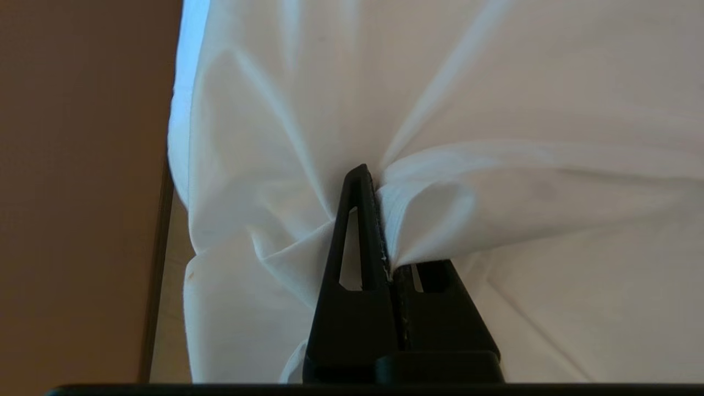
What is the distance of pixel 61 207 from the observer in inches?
38.34

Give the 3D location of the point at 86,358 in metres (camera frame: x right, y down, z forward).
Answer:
(-0.846, 0.503, 1.113)

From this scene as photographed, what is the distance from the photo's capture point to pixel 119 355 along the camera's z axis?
119.7 centimetres

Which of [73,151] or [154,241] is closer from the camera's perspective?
[73,151]

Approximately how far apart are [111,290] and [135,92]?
0.638 m

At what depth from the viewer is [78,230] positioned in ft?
3.342

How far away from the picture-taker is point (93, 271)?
1.075m

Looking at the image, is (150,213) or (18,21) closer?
(18,21)

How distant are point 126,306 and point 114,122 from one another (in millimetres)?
607

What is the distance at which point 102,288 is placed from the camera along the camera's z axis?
3.657 ft

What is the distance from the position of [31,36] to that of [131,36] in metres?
0.248

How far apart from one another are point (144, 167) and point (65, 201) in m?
0.243

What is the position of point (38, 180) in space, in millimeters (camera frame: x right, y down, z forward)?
(-824, -50, 920)

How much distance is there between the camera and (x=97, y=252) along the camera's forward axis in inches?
42.36

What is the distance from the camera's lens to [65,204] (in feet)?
3.218

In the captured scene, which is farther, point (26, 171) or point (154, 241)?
point (154, 241)

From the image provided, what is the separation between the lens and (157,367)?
1.401 metres

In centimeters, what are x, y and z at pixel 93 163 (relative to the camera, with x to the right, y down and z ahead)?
(-76.0, -10.4, 102.9)

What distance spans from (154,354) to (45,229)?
27.55 inches

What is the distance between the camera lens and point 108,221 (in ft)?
3.567

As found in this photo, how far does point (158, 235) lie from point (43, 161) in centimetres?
42.3
